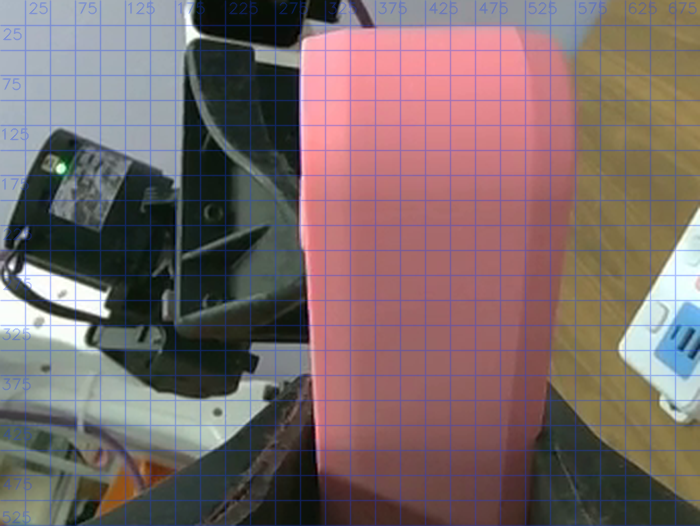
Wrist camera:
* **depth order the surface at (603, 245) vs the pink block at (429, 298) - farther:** the surface at (603, 245)
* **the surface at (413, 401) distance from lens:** 10.2 centimetres
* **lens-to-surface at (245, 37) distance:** 31.0 centimetres
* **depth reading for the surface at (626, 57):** 61.7 centimetres
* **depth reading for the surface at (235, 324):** 24.9 centimetres
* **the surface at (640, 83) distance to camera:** 58.1 centimetres
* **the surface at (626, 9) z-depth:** 64.9 centimetres
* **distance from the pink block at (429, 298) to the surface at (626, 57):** 58.7 centimetres
